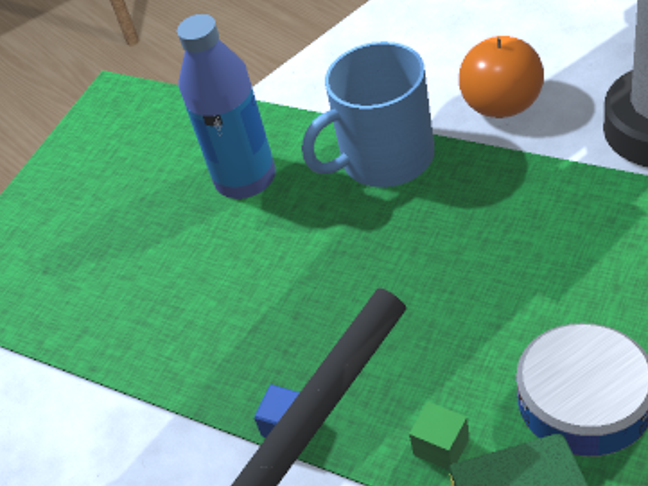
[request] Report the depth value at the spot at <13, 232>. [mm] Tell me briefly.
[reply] Roughly 906 millimeters from the viewpoint.
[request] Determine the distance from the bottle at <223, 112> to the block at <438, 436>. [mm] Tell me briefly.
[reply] ~305 millimeters
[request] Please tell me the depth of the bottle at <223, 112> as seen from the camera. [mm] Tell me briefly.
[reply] The depth is 810 millimeters.
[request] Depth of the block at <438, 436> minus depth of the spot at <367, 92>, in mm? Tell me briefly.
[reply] Just about -207 millimeters.
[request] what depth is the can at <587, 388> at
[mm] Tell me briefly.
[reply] The depth is 674 millimeters.
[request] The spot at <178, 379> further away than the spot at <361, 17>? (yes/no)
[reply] no
